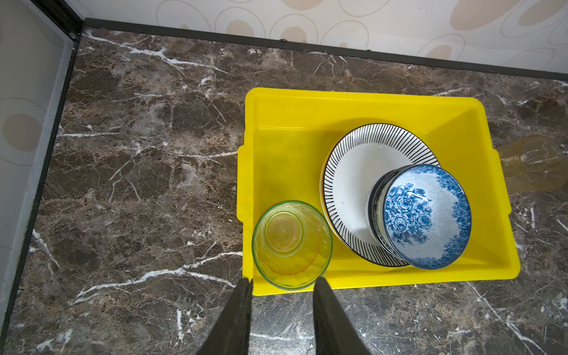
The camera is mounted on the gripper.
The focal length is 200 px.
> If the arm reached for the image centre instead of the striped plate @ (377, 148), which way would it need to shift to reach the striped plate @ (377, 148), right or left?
Right.
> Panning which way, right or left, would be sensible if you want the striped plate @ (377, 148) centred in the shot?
Right.
